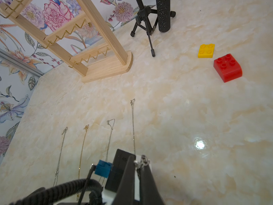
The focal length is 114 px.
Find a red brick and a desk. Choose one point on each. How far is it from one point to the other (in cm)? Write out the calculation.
Red brick: pixel (228, 68), depth ~ 23.2 cm
Desk: pixel (207, 124), depth ~ 22.5 cm
Gap across the image ~ 11.3 cm
Depth gap = 23.2 - 22.5 = 0.7 cm
Total distance = sqrt(gap across the image**2 + depth gap**2) = sqrt(11.3**2 + 0.7**2) = 11.3 cm
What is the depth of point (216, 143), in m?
0.21
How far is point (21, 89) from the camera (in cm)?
72.8
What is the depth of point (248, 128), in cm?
19.5
